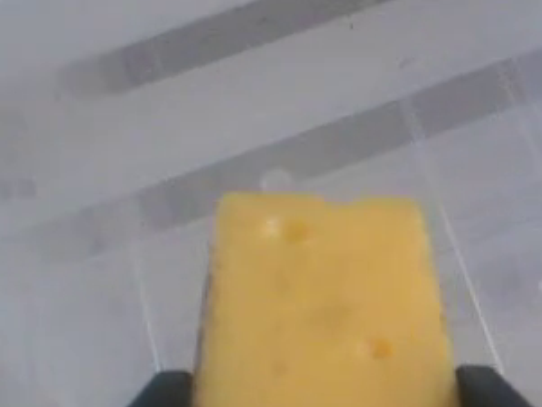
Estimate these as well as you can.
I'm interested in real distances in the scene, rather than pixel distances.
The vector from point (x=370, y=90) to point (x=411, y=72) has a length of 1 cm.
Point (x=370, y=90) has a depth from the camera of 22 cm.
The straight-line distance between point (x=472, y=186) and point (x=22, y=4) is 17 cm.
Point (x=411, y=72) appears at a camera distance of 21 cm.
Along the camera's viewing axis, point (x=22, y=4) is 14 cm out.
Straight-line distance, point (x=17, y=209) to point (x=204, y=206): 5 cm.
